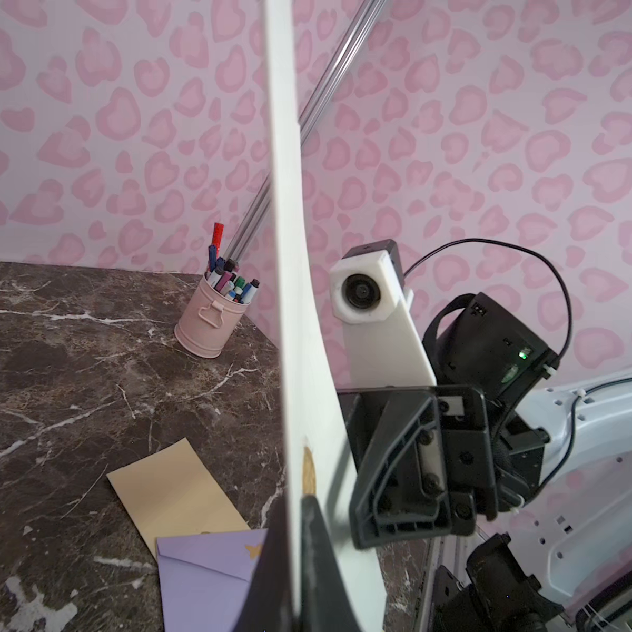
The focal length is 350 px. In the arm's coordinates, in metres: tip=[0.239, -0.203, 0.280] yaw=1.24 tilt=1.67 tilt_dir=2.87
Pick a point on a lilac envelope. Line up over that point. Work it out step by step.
Lilac envelope: at (205, 564)
Where the gripper would land: (297, 515)
Gap right in the image ≈ 0.065 m (measured parallel to the ground, though from here the point appears left of the landing spot)
Gap up in the image ≈ 0.172 m (measured parallel to the ground, though from here the point appears below the landing spot)
Image right, in the arm's axes = (cos(yaw), sin(yaw)) = (cos(1.24), sin(1.24)) = (0.325, 0.946)
Image up, in the arm's axes = (-sin(yaw), cos(yaw)) = (-0.946, 0.325)
Move = gap right × image right + gap up × image up = 0.065 × (0.325, 0.946) + 0.172 × (-0.946, 0.325) = (-0.142, 0.117) m
Goal = tip + move = (0.239, -0.203) + (-0.142, 0.117) = (0.097, -0.086) m
Length of the move = √((-0.142)² + 0.117²) = 0.184 m
Lined up already (within 0.02 m)? 0.184 ≥ 0.02, so no
